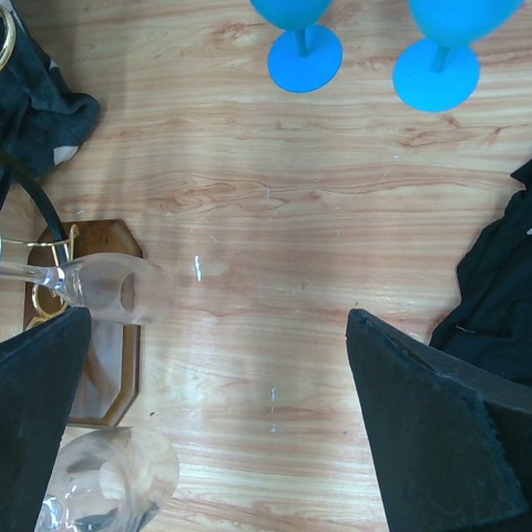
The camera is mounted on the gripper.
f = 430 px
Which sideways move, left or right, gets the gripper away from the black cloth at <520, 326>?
Left
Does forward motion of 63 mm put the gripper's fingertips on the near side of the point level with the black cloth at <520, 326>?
Yes
